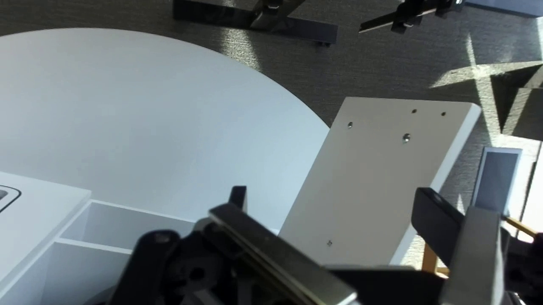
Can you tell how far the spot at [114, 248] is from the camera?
About 34.5 centimeters.

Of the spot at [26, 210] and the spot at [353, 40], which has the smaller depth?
The spot at [26, 210].

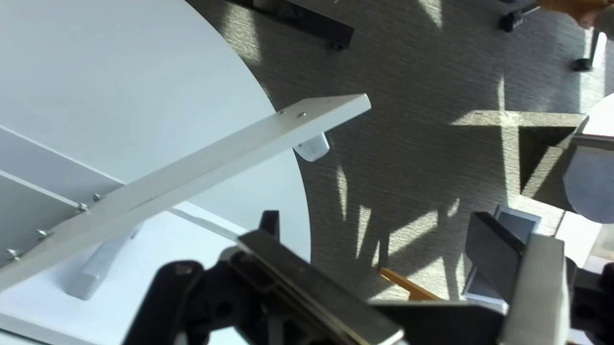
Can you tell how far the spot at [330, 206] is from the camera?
About 137.2 centimeters.

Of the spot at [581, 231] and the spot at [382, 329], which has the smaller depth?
The spot at [382, 329].

